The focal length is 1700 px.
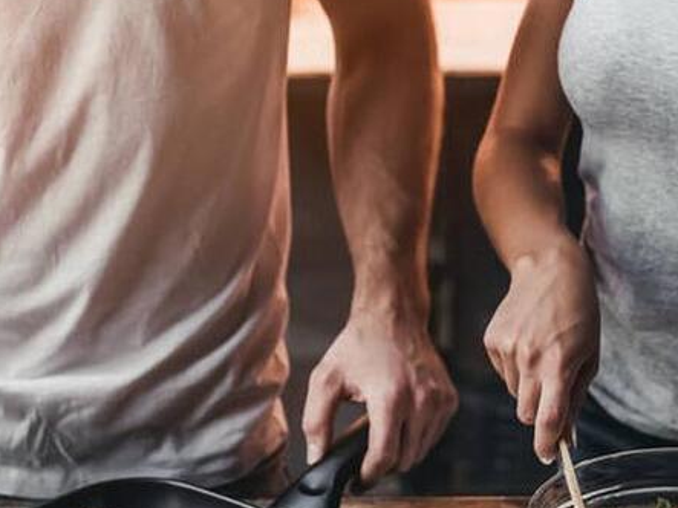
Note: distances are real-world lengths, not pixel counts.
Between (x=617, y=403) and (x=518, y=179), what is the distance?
0.24m

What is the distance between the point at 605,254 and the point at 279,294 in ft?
1.00

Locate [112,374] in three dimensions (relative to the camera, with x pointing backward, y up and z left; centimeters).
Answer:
(-148, -10, 20)

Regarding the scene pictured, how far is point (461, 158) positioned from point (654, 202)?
60.5 inches

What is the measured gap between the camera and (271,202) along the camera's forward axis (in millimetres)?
1559

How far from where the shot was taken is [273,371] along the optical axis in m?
1.58

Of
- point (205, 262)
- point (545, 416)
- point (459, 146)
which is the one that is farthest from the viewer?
point (459, 146)

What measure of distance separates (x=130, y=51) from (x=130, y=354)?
10.7 inches

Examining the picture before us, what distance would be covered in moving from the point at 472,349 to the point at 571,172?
0.41m

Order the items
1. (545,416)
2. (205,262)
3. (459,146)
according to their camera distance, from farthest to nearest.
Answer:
(459,146) → (205,262) → (545,416)

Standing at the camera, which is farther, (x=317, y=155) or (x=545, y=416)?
(x=317, y=155)

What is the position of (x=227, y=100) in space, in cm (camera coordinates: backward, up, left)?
(-146, 13, 10)

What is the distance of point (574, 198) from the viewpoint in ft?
9.80

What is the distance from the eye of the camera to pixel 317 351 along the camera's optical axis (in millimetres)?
3221

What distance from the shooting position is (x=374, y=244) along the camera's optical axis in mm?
1513

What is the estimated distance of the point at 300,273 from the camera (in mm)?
3145

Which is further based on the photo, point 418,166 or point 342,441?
point 418,166

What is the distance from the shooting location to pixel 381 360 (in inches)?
53.1

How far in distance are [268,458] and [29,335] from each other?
0.80ft

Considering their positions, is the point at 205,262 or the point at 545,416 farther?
the point at 205,262

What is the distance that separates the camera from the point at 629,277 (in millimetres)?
1532

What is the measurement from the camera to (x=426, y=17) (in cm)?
156

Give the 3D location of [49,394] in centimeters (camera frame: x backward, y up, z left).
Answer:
(-148, -12, 25)
